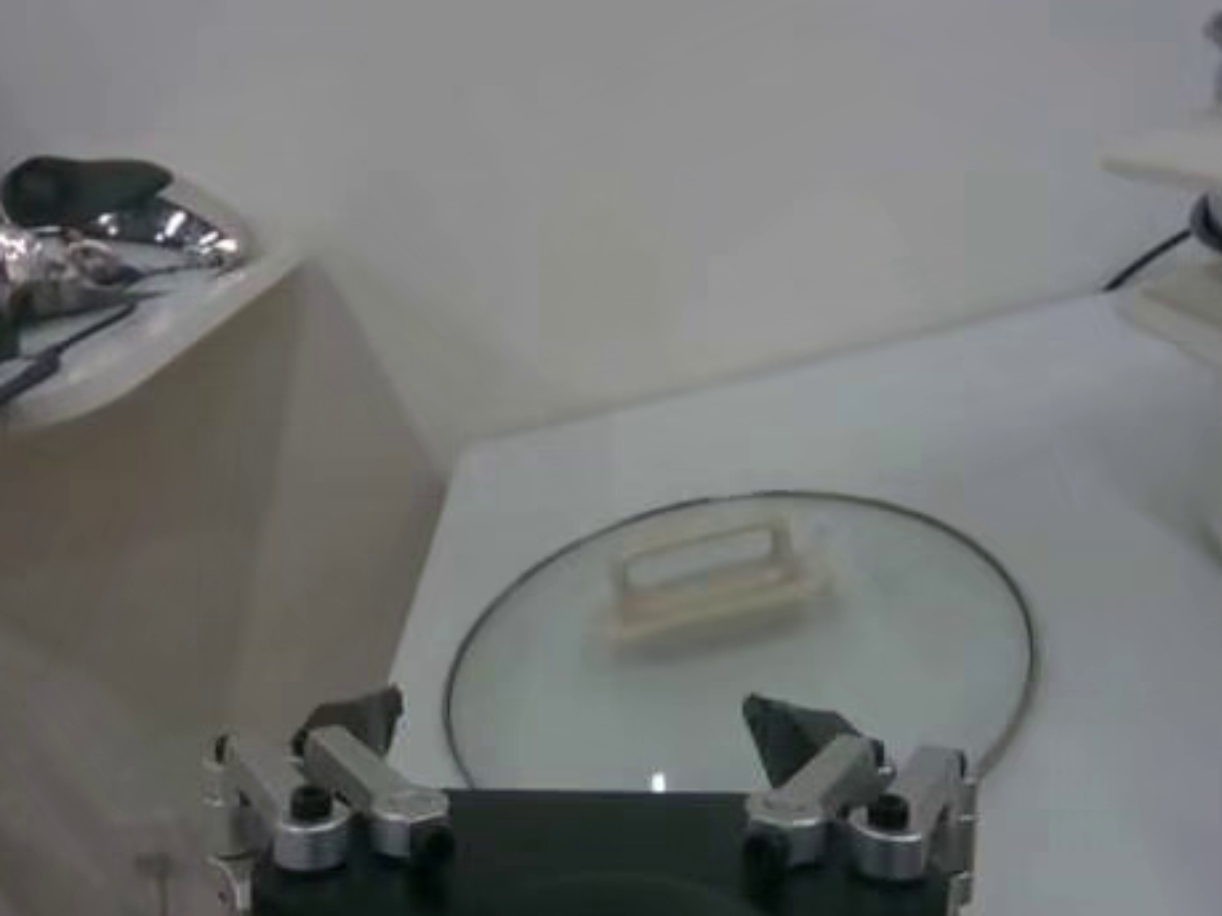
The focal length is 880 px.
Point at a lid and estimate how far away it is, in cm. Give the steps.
Position in the image: (818, 600)
Edges: (467, 641), (1031, 641)
Size in pixels = 1031 - 467 = 564 px
True size ≈ 28.2 cm
Distance = focal length * true size / size in pixels = 880 * 28.2 / 564 = 44.0 cm
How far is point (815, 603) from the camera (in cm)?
44.5
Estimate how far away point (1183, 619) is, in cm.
36.9
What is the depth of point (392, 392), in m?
0.760
